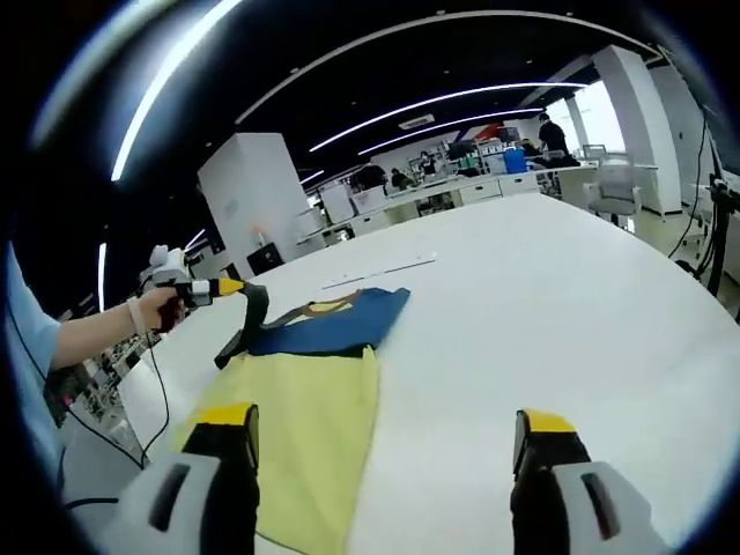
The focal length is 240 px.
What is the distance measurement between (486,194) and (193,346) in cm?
239.6

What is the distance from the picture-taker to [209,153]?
228.4 centimetres

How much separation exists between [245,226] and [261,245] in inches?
14.10

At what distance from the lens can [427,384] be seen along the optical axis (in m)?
0.221

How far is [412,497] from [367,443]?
64 mm

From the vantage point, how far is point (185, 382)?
415 millimetres

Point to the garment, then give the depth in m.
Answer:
[306, 404], 0.244 m

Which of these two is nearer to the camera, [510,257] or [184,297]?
[184,297]

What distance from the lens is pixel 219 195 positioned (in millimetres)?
2511

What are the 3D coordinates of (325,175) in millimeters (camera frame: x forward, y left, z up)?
(5664, 1489, 3183)

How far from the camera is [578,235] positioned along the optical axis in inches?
14.24

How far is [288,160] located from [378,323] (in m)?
3.590

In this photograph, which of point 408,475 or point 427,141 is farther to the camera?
point 427,141

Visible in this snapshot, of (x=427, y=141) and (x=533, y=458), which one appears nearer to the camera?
(x=533, y=458)

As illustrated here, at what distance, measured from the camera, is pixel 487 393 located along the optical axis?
183 millimetres

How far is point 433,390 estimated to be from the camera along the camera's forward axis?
0.212 metres

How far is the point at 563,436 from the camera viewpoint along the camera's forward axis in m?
0.062

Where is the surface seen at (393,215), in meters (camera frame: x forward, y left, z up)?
(2.592, -0.122, 0.903)
